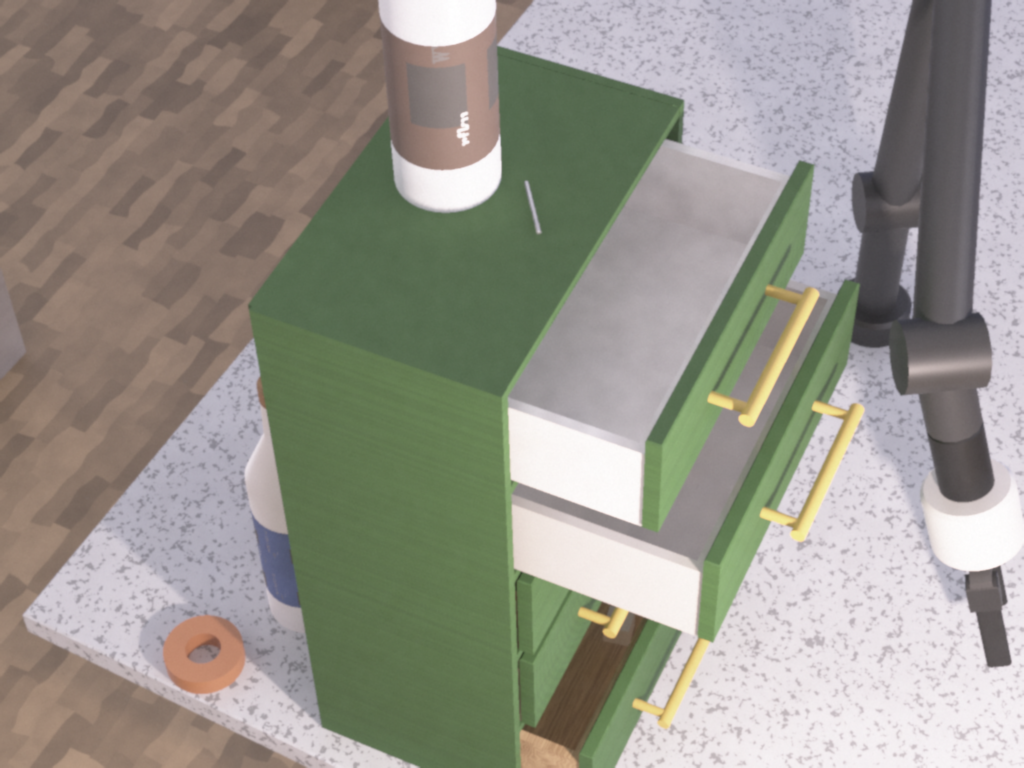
- camera depth of point 287,523 (meters): 1.6
- range to point 506,759 (meters): 1.7
- true distance point 71,357 to point 121,324 (meters): 0.1
- point 254,365 z distance from camera (meters): 2.1
- point 677,589 or point 121,324 in front: point 677,589
- point 202,357 depth (meters): 3.0
- point 71,357 depth from viewpoint (meters): 3.0
- point 506,759 ↔ point 287,523 distance (meters): 0.3
